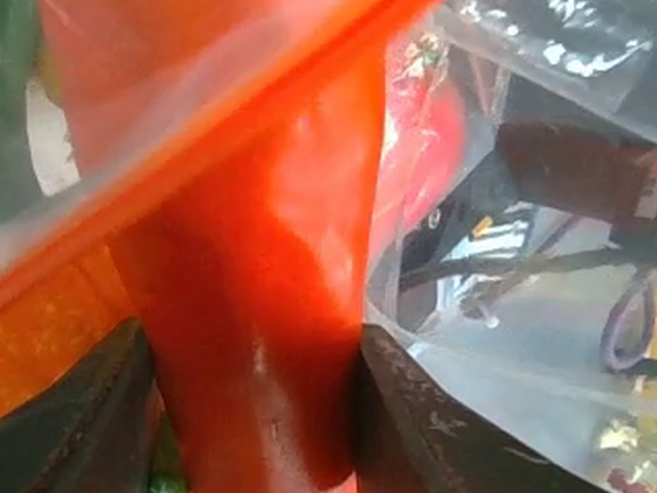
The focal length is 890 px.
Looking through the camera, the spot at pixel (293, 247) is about 12 cm away.
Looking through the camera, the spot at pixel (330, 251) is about 12 cm away.
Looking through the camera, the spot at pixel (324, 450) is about 14 cm away.
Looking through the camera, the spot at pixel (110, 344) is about 13 cm away.
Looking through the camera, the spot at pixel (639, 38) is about 23 cm away.
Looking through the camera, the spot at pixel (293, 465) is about 13 cm away.
